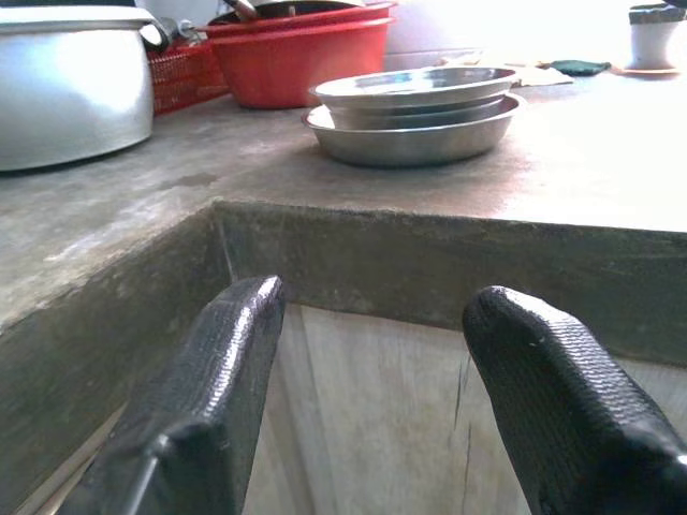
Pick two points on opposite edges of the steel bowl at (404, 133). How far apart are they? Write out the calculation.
True size ≈ 13.4 cm
Endpoints: (318, 139), (506, 127)
Size in the image = √((506 − 318)² + (139 − 127)²) = 188 px
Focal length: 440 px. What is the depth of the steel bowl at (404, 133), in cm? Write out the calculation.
Depth = focal length × true size ÷ size in the image = 440 × 13.4 ÷ 188 = 31.4 cm
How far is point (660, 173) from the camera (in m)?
0.262
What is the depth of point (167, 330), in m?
0.262
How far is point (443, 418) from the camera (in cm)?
34.6
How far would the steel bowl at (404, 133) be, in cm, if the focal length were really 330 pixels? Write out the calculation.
Depth = focal length × true size ÷ size in the image = 330 × 13.4 ÷ 188 = 23.5 cm
